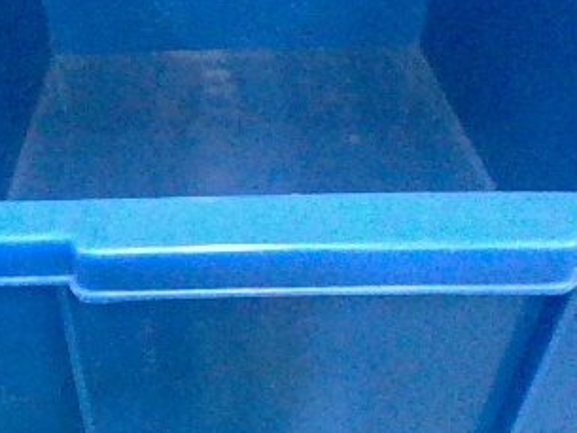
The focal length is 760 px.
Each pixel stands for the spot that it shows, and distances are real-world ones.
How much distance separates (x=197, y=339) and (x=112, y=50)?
0.485 meters

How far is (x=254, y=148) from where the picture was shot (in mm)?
537

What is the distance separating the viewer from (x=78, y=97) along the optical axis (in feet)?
1.912

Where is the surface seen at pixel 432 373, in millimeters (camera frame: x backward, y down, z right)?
(-223, 46, 41)

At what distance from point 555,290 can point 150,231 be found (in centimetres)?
9.7

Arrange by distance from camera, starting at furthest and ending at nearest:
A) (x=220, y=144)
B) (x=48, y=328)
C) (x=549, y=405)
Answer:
(x=220, y=144)
(x=549, y=405)
(x=48, y=328)

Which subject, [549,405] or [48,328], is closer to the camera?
[48,328]

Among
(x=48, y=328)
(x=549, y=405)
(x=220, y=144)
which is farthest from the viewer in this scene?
(x=220, y=144)

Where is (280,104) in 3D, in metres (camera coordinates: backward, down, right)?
(-0.585, -0.084, -0.007)

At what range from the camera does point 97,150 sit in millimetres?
527

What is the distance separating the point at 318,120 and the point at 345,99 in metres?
0.039

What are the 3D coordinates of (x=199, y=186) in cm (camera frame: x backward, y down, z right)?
(-50.4, -2.0, -6.0)

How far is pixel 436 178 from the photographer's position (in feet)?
1.686

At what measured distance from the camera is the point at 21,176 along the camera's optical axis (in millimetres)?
500

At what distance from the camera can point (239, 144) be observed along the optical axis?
1.773ft

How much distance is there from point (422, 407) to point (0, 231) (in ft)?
0.451

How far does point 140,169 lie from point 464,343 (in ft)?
1.115

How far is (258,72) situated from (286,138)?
0.329ft

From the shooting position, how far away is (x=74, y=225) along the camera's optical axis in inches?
6.79

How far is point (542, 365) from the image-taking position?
0.217 m

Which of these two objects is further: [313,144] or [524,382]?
[313,144]

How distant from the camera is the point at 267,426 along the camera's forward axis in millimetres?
234
